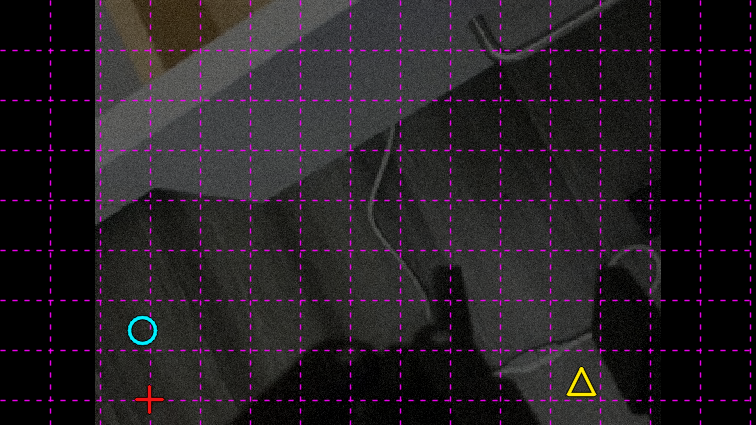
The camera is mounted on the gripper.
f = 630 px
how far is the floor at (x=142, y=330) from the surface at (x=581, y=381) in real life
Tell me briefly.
It's about 31.5 inches.

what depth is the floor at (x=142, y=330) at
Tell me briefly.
Estimated at 47.3 inches.

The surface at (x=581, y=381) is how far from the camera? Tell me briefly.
37.3 inches or so.

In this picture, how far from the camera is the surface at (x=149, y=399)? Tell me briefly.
Roughly 46.9 inches from the viewpoint.

